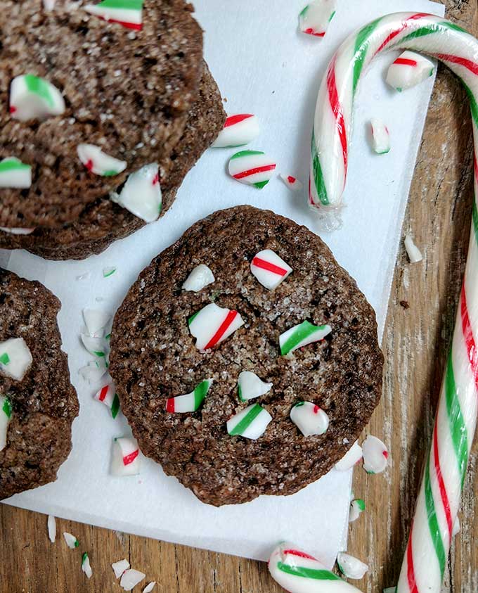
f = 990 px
| estimated 3D distance, the chocolate cookie at x=251, y=347 to the red and white candy shard at x=142, y=193 (cm) | 5 |
| the spot at pixel x=236, y=324 to the spot at pixel x=36, y=435 straight line (cm) | 6 |
| 3D dist the spot at pixel x=287, y=354 to the spot at pixel x=32, y=287 (cm) | 7 |
| the spot at pixel x=32, y=287 camera range (cm) | 26 |
| depth to the chocolate cookie at x=251, y=347 (cm) | 25 |
| the red and white candy shard at x=142, y=193 depth estimate (cm) | 23 |
